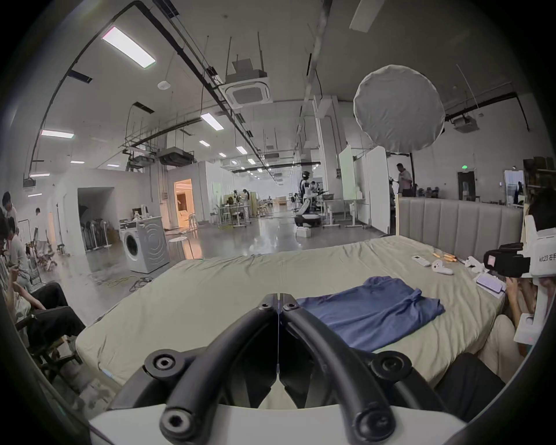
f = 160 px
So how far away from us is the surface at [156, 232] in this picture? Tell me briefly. 2.23 m, roughly.
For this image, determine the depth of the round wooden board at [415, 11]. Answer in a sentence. There isn't a round wooden board in this view.
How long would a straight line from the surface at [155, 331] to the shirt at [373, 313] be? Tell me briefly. ~0.81 m
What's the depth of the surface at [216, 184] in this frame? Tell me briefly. Roughly 7.33 m.
